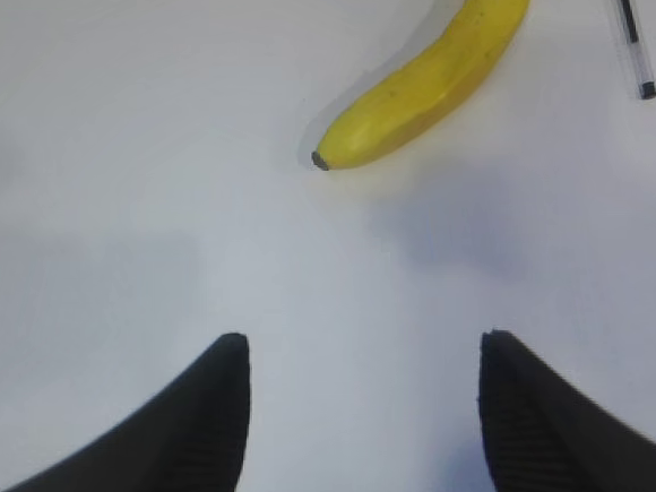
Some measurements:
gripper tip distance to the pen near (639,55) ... 32.2 cm
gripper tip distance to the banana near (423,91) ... 21.2 cm
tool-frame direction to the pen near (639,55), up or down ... up
